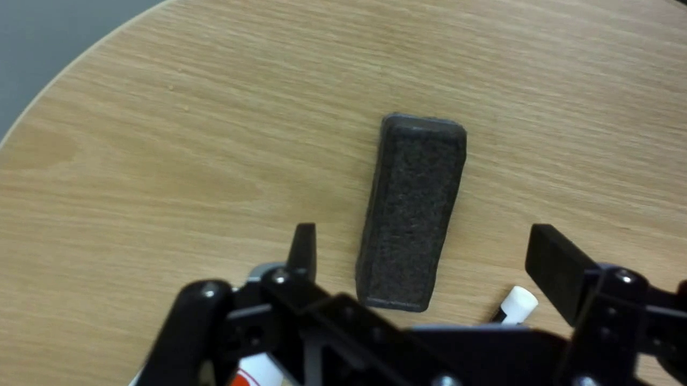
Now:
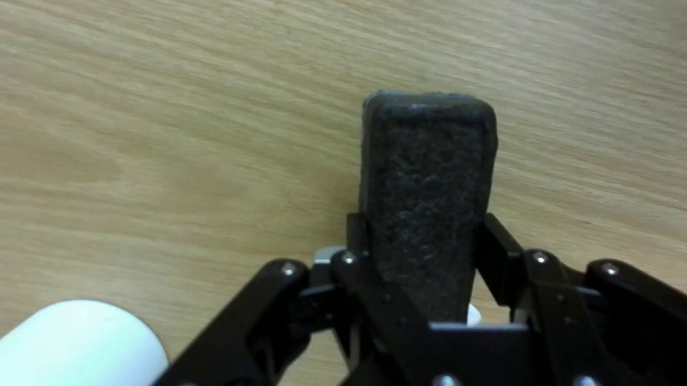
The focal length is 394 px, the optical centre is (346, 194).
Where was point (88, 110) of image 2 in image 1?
[241, 150]
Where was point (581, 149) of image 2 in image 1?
[623, 172]
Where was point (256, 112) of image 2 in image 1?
[365, 149]
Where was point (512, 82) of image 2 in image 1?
[568, 122]
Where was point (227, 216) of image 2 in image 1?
[339, 225]
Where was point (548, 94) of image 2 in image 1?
[598, 130]
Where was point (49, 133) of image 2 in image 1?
[211, 167]
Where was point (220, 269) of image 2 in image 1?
[332, 265]
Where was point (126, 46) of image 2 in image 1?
[271, 105]
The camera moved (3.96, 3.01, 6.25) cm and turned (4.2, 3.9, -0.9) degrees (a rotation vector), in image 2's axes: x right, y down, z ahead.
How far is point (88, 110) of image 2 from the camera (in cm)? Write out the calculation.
In image 1: (241, 150)
Lens distortion: small
With the camera's turn undone = (241, 150) rotated by (-4.2, -3.9, 0.9) degrees = (213, 177)
Parallax in x = 213 - 88 = 125 px
Pixels from centre = 213 - 346 = -133 px
Depth = (focal length × move right - pixels from centre × move ahead) / parallax = (394 × 3.96 - (-133) × 6.25) / 125 = (1560.24 - (-831.25)) / 125 = 2391.49 / 125 = 19.1 cm
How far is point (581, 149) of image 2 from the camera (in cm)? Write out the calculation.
In image 1: (623, 172)
Lens distortion: small
With the camera's turn undone = (623, 172) rotated by (-4.2, -3.9, 0.9) degrees = (585, 205)
Parallax in y = 205 - 149 = 56 px
Pixels from centre = 205 - 194 = 11 px
Depth = (focal length × move down - pixels from centre × move ahead) / parallax = (394 × 3.01 - 11 × 6.25) / 56 = (1185.94 - 68.75) / 56 = 1117.19 / 56 = 19.9 cm
